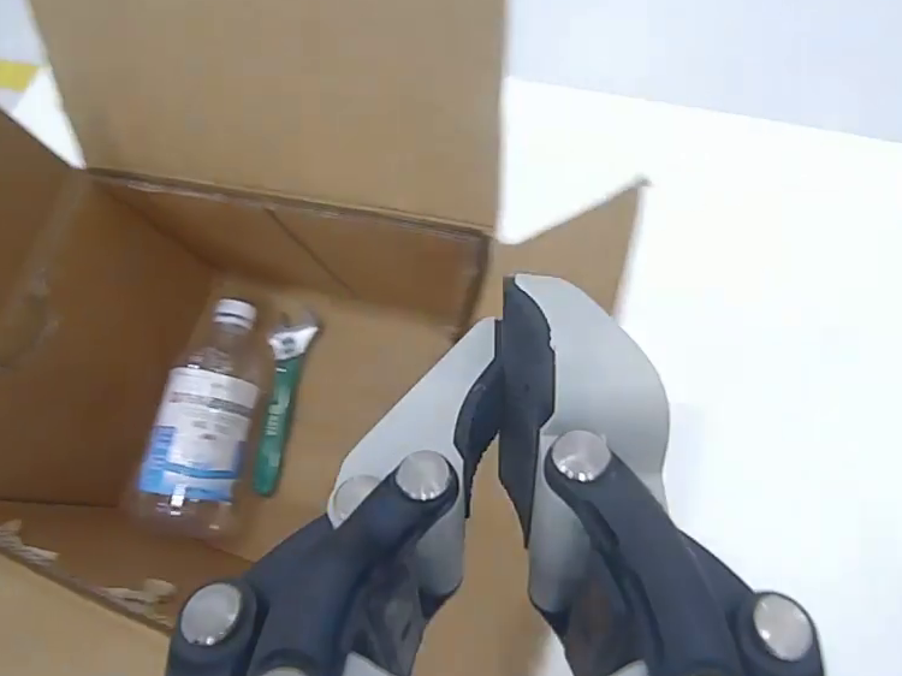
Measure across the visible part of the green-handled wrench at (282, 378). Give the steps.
True size ≈ 13.7 cm
Edges: (253, 486), (298, 319)
Size in pixels = sqrt((298 - 253)^2 + (486 - 319)^2) = 173 px
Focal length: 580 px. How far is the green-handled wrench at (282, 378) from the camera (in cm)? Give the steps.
Depth = focal length * true size / size in pixels = 580 * 13.7 / 173 = 45.9 cm
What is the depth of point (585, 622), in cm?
8.9
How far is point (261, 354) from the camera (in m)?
0.495
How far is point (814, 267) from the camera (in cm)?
42.6
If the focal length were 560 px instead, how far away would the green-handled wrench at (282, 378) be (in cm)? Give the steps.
Depth = focal length * true size / size in pixels = 560 * 13.7 / 173 = 44.3 cm
